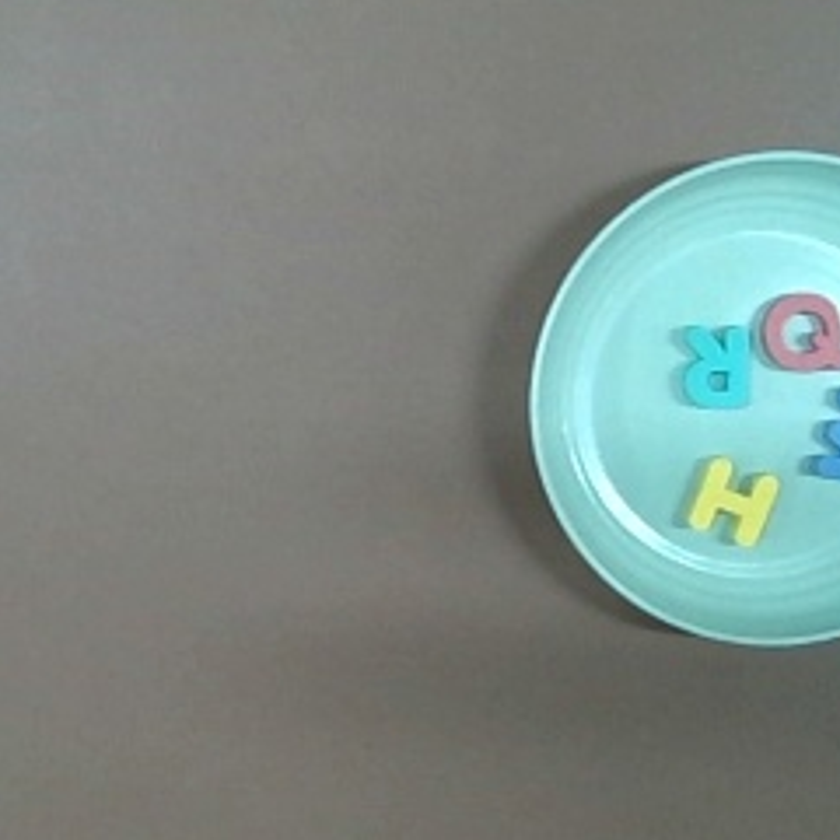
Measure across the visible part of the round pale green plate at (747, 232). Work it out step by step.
Physical span ≈ 19.8 cm
Edge pixels: (782, 155), (782, 642)
Apparent span = 642 - 155 = 487 px
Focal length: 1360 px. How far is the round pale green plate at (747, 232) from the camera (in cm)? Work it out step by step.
Distance from the camera = focal length × physical span / apparent span = 1360 × 19.8 / 487 = 55.3 cm
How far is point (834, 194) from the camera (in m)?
0.549
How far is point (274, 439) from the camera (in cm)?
58.2
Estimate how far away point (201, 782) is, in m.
0.595
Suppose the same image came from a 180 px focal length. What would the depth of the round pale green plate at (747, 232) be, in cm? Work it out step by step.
Distance from the camera = focal length × physical span / apparent span = 180 × 19.8 / 487 = 7.3 cm
